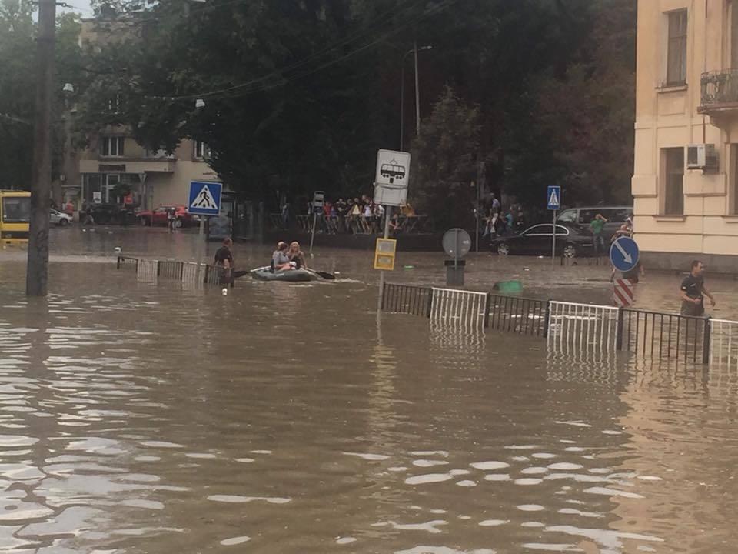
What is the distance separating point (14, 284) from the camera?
29078 mm

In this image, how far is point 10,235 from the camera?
56219mm

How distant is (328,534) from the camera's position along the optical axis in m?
7.42

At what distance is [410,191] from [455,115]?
4.41m

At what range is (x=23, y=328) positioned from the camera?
1889 cm

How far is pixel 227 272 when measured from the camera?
2984 centimetres

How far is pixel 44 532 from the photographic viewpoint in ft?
23.8

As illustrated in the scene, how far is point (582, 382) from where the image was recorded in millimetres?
14656

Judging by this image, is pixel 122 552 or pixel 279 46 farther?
pixel 279 46

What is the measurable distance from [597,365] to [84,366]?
20.6ft

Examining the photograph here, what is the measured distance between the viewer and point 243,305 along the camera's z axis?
25.1m

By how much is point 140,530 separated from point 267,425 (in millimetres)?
3781

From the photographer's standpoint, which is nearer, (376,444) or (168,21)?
(376,444)

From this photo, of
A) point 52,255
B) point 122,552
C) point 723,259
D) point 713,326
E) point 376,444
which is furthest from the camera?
point 52,255

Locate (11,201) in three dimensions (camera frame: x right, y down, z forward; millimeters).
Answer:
(-15348, -3248, 56156)

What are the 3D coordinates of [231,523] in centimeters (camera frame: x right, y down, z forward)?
(-80, 143, 758)

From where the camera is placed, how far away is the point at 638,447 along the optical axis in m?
10.5

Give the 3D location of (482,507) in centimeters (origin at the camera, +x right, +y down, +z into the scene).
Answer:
(71, 143, 816)

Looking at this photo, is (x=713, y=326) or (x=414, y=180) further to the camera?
(x=414, y=180)

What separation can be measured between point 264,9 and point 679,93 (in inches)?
928

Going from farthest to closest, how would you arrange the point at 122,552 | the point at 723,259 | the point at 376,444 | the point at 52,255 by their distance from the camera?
the point at 52,255
the point at 723,259
the point at 376,444
the point at 122,552

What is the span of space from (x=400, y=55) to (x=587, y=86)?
1143 cm

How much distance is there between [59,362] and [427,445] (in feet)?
20.3
